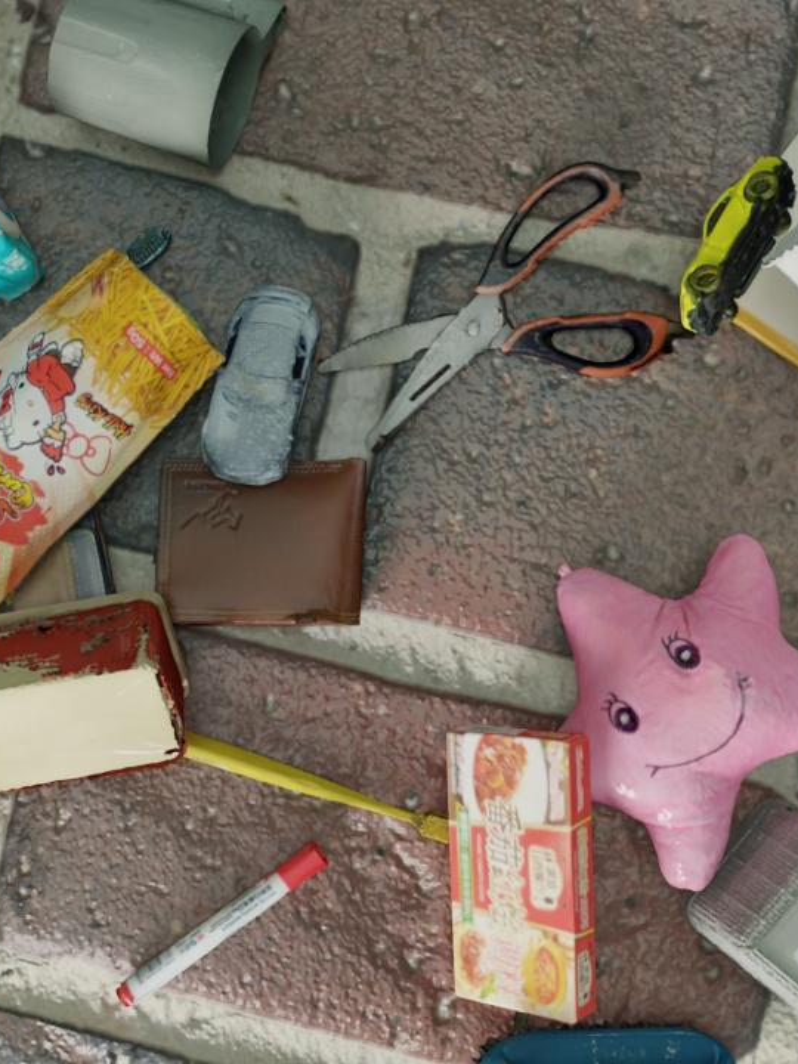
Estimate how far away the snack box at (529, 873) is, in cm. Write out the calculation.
Opposite edges: (518, 729), (523, 1012)
Real span ≈ 15.5 cm
Span in the image = √((523 - 518)² + (1012 - 729)²) = 283 px
Focal length ≈ 1360 px
Distance = focal length × real span / span in the image = 1360 × 15.5 / 283 = 74.5 cm
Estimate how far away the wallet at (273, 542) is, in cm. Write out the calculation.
Opposite edges: (157, 542), (363, 542)
Real span ≈ 12.1 cm
Span in the image = 363 - 157 = 206 px
Distance = focal length × real span / span in the image = 1360 × 12.1 / 206 = 79.9 cm
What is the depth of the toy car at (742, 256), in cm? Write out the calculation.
Opposite edges: (788, 162), (683, 328)
Real span ≈ 11.0 cm
Span in the image = √((788 - 683)² + (328 - 162)²) = 196 px
Distance = focal length × real span / span in the image = 1360 × 11.0 / 196 = 76.3 cm
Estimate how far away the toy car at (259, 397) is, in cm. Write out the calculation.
Opposite edges: (286, 287), (235, 484)
Real span ≈ 11.8 cm
Span in the image = √((286 - 235)² + (484 - 287)²) = 203 px
Distance = focal length × real span / span in the image = 1360 × 11.8 / 203 = 79.1 cm
